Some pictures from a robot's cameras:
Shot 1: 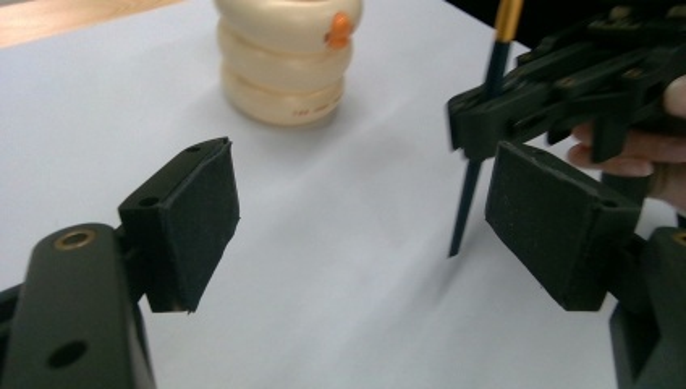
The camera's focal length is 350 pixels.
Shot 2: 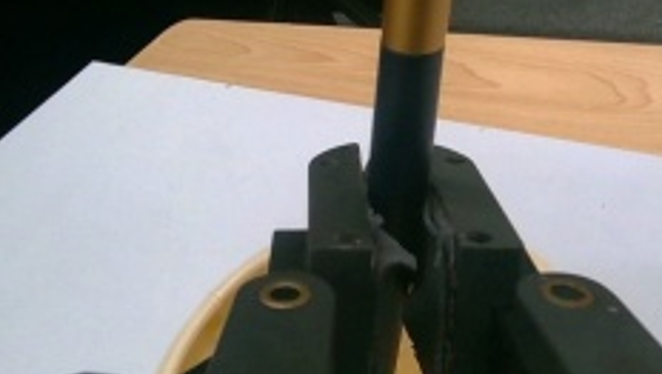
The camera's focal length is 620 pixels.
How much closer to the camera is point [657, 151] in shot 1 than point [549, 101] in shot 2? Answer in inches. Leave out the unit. 5.8
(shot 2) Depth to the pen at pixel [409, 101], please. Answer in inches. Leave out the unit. 3.5
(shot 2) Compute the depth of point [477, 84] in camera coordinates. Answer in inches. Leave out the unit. 14.3
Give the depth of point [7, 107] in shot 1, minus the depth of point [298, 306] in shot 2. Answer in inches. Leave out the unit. 6.9
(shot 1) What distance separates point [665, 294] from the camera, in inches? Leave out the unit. 2.3
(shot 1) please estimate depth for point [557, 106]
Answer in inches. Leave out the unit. 5.8
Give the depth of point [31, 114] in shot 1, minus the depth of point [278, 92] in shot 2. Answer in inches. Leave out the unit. -6.1
